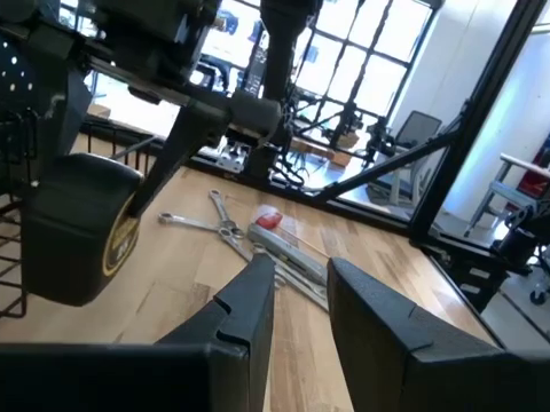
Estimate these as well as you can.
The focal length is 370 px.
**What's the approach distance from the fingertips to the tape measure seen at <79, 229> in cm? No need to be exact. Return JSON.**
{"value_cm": 9}

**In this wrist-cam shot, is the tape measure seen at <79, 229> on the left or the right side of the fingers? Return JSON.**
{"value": "left"}

